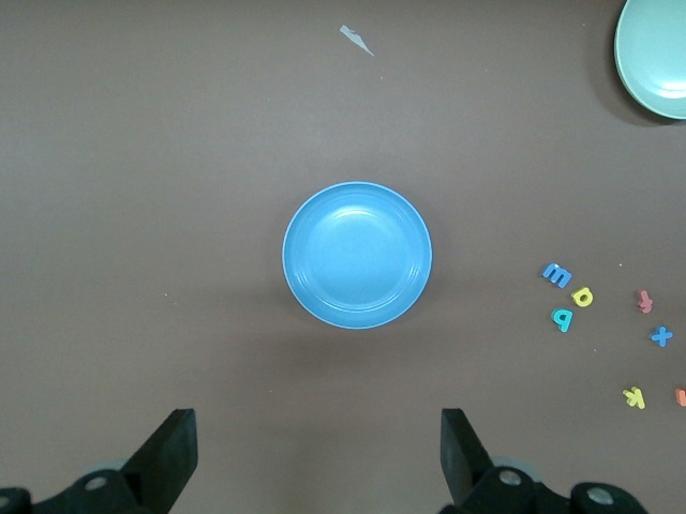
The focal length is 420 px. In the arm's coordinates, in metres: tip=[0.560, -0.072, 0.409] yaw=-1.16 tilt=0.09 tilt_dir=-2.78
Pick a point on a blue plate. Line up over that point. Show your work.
Blue plate: pixel (358, 255)
Where the gripper would land: (340, 255)
Gap right in the image ≈ 0.025 m
Gap up in the image ≈ 0.000 m
Image right, in the arm's axes = (cos(yaw), sin(yaw)) = (cos(-1.16), sin(-1.16)) = (0.399, -0.917)
Image up, in the arm's axes = (-sin(yaw), cos(yaw)) = (0.917, 0.399)
Move = gap right · image right + gap up · image up = 0.025 · (0.399, -0.917) + 0.000 · (0.917, 0.399) = (0.010, -0.023) m
Target = tip + move = (0.560, -0.072) + (0.010, -0.023) = (0.570, -0.095) m
Distance to move = √(0.010² + (-0.023)²) = 0.025 m
Lined up before the move (within 0.02 m)? 0.025 ≥ 0.02, so no
